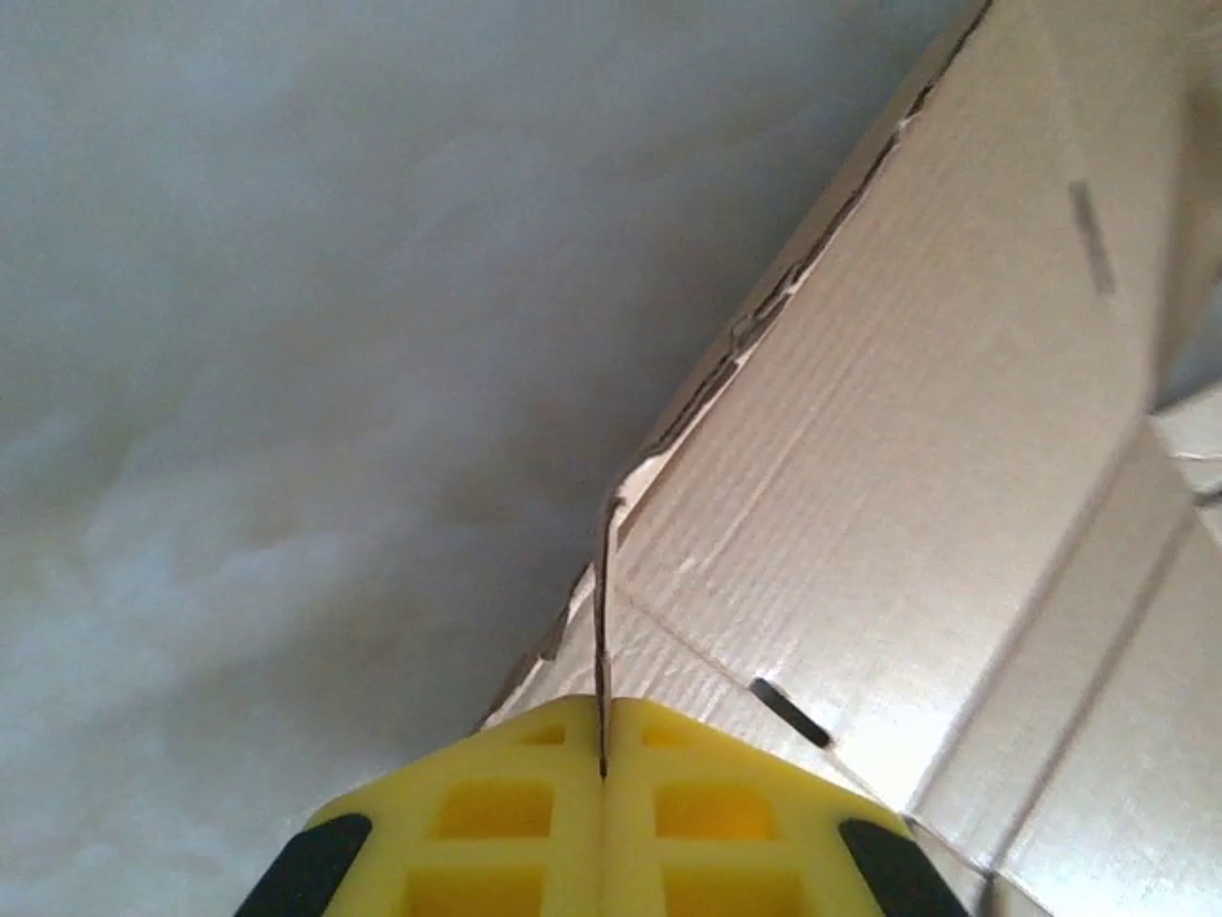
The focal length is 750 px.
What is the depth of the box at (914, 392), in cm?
20.3
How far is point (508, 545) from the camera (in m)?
0.157
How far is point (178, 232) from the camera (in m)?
0.125
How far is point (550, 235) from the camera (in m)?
0.151
